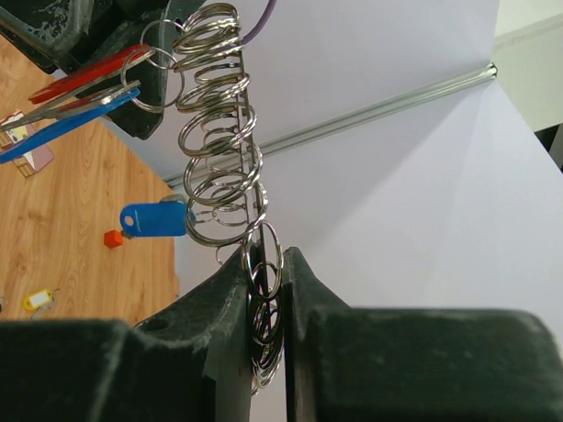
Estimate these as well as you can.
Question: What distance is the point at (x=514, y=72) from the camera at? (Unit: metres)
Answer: Approximately 1.365 m.

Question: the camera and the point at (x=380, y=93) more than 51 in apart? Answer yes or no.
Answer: No

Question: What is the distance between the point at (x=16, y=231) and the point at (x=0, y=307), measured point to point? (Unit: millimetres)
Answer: I get 119 mm.

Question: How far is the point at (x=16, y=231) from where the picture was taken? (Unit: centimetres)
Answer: The point at (x=16, y=231) sits about 58.2 cm away.

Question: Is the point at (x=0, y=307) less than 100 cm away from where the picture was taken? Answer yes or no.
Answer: Yes

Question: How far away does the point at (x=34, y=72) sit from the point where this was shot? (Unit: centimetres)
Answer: Close to 72.4 cm.

